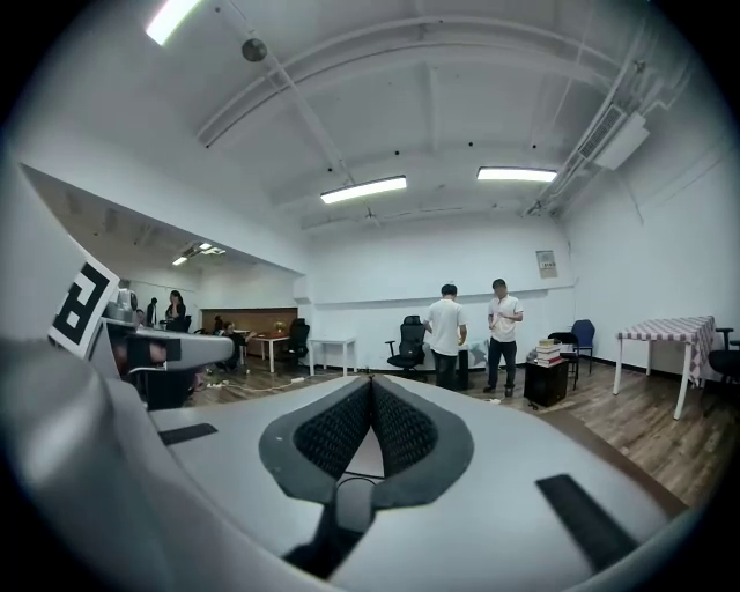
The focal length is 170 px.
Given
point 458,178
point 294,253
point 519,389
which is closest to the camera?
point 519,389

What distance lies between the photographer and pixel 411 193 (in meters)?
3.202

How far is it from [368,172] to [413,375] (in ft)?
12.462

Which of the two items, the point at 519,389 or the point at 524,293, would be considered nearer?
the point at 519,389

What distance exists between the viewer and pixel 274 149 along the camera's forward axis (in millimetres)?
2114

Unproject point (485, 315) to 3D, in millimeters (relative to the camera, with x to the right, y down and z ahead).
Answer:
(2266, 487, 3118)

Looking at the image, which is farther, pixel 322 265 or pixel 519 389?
pixel 322 265

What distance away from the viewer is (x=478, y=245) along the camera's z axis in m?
3.290

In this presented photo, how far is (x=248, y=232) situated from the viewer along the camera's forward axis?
2.521 metres

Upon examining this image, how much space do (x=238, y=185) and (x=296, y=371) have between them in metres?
3.865

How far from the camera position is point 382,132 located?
2007 millimetres

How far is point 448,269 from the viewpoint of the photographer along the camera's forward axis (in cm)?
341.8

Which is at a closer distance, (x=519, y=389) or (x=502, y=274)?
(x=519, y=389)

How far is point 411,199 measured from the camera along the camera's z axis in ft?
11.024

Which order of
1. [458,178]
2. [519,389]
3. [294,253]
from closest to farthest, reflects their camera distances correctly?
1. [519,389]
2. [458,178]
3. [294,253]

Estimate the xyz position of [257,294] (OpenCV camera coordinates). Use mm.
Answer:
(-3481, 112, 4826)

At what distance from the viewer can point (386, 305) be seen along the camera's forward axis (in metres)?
3.704

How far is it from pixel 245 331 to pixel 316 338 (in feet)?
8.975

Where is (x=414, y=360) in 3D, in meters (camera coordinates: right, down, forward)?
(0.740, 1.185, 2.825)

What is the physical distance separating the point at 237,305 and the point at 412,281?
5532 mm

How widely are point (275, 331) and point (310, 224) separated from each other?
3004mm

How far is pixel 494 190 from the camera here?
2.823 metres

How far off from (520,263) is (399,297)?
8.901 ft
